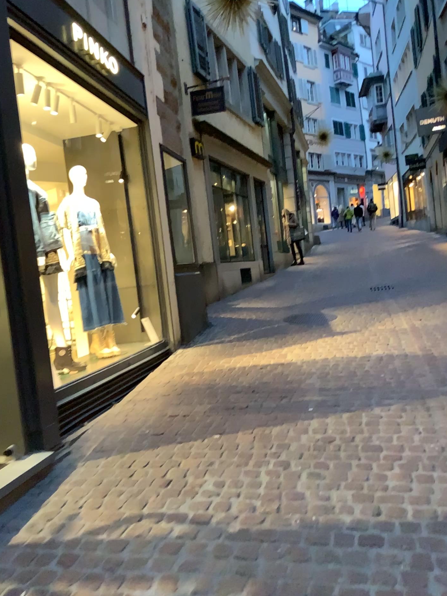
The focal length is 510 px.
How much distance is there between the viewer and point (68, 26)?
398 cm

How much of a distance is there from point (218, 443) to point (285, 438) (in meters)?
0.41

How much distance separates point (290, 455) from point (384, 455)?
0.50 m

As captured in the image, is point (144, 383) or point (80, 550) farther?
point (144, 383)

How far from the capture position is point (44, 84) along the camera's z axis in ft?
13.6

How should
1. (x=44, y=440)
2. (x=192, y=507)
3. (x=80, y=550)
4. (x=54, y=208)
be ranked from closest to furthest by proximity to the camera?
(x=80, y=550) < (x=192, y=507) < (x=44, y=440) < (x=54, y=208)

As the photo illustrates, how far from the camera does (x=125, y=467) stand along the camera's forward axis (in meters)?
2.94

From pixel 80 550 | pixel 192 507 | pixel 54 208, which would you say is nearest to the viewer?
pixel 80 550

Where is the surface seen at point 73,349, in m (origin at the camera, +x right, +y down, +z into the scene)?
(-1.27, 0.44, 4.27)

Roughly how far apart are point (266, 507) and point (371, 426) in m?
1.05

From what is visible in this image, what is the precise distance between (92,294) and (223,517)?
3116 mm

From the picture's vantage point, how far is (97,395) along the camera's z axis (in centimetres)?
403

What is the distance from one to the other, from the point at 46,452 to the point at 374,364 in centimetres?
270

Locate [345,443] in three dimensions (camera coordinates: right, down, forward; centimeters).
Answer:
(70, 83, 293)

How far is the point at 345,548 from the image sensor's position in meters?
2.00

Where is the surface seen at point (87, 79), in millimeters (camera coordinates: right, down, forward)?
(-1212, -1945, 4488)

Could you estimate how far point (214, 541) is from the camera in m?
2.13

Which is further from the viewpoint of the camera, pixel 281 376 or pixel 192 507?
pixel 281 376

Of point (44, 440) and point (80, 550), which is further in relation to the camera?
point (44, 440)

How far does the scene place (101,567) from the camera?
6.67 ft

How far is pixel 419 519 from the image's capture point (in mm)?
2140

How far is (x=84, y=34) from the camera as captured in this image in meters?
4.33

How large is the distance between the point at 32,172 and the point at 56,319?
46.1 inches
